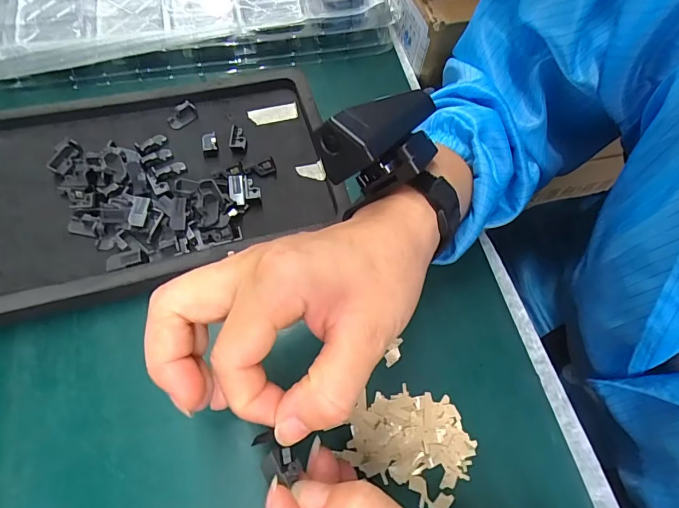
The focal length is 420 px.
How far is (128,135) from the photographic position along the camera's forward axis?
12.01 inches

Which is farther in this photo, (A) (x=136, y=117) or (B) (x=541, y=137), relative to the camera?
(A) (x=136, y=117)

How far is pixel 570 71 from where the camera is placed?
9.22 inches

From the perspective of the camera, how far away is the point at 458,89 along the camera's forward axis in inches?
10.10

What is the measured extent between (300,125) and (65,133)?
0.558ft

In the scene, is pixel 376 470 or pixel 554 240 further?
pixel 554 240

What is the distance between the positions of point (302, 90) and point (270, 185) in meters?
0.09

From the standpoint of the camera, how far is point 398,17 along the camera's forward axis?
1.188 ft

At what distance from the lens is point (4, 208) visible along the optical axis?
0.28 m

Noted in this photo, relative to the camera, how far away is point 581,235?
0.44 m

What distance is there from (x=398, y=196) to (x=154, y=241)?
16.3cm

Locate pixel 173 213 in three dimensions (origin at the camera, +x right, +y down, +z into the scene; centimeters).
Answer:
(-10.6, -2.6, 26.7)

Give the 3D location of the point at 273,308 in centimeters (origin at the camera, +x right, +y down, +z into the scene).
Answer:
(-2.4, 2.0, 15.6)

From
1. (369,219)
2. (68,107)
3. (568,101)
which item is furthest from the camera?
(68,107)

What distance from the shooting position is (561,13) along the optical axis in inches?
8.63

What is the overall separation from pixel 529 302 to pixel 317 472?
319 millimetres

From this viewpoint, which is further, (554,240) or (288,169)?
(554,240)

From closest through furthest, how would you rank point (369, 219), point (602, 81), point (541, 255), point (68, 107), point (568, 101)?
1. point (369, 219)
2. point (602, 81)
3. point (568, 101)
4. point (68, 107)
5. point (541, 255)

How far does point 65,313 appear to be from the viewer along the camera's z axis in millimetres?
262

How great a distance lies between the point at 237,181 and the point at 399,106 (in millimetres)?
132

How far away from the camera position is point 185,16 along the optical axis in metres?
0.33

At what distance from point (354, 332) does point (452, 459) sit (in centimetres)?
13.1

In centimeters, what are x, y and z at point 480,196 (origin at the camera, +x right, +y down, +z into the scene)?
(8.1, -3.4, 23.9)
